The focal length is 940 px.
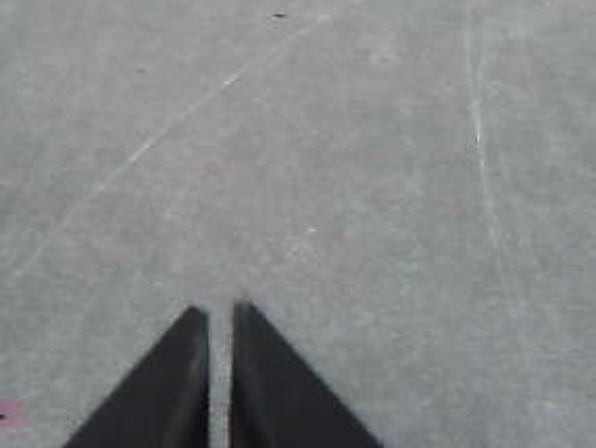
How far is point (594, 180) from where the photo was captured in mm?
382

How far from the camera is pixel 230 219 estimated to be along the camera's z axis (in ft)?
1.069

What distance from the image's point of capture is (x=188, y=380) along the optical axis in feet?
0.329

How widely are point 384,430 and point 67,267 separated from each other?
0.352 ft

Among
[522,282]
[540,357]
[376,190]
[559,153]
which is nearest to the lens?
[540,357]

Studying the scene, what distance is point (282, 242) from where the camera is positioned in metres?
0.321

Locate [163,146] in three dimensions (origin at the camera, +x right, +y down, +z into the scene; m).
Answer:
(-0.051, -0.029, 0.352)

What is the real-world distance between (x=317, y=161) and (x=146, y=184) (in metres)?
0.069

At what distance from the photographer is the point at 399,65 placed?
0.428 m

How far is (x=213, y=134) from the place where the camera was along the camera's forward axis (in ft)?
1.191

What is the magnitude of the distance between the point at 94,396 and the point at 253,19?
234mm

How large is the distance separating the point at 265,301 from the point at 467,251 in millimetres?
79

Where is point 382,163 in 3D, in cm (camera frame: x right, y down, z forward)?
(3.3, -2.3, 36.7)

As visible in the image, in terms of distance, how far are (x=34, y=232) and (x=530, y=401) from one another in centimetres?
16.1

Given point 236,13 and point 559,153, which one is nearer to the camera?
point 559,153

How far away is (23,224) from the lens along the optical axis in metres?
0.306

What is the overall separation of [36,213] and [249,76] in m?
0.127

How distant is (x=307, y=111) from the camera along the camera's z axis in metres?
0.387

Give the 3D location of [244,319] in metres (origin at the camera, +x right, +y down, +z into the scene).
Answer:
(-0.006, 0.011, 0.115)

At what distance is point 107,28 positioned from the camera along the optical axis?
0.413 meters

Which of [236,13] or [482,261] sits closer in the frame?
[482,261]

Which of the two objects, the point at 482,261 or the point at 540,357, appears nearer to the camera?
the point at 540,357

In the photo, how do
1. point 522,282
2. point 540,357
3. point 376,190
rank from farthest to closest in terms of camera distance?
1. point 376,190
2. point 522,282
3. point 540,357
